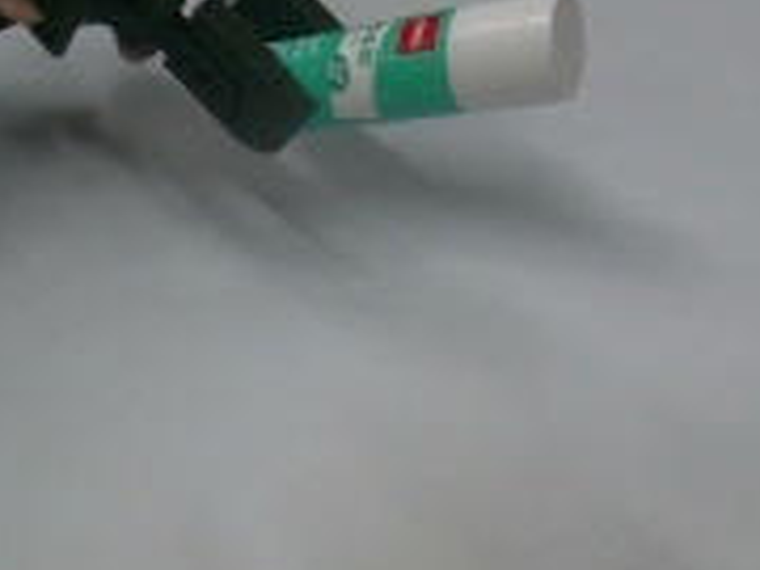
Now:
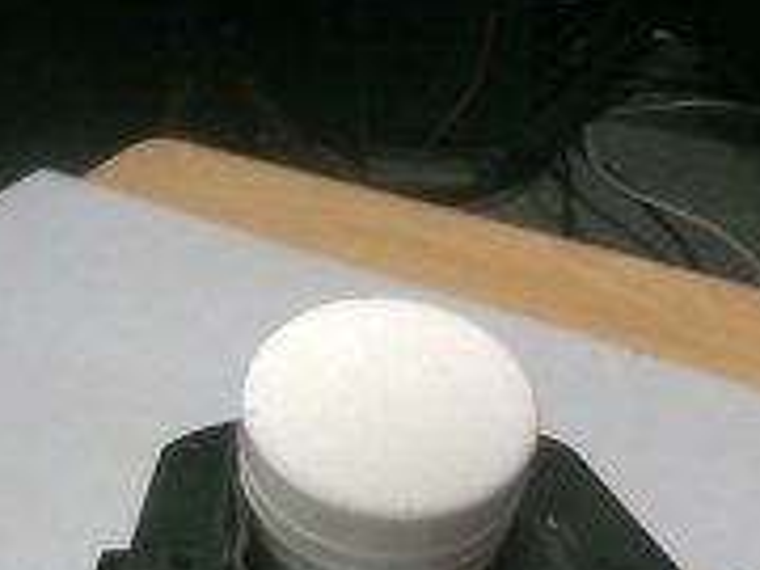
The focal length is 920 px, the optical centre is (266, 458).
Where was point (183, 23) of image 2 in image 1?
out of view
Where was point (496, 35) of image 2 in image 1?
out of view
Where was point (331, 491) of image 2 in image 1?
out of view
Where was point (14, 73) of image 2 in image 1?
out of view
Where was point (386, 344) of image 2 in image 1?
out of view
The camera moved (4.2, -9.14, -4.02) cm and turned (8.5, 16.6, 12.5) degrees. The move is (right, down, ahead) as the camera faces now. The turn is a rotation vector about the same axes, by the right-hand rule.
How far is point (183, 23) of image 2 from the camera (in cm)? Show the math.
In image 1: out of view, so can't triangulate
Estimated depth ≈ 146.6 cm
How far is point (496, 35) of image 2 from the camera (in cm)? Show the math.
In image 1: out of view, so can't triangulate
Estimated depth ≈ 145.0 cm
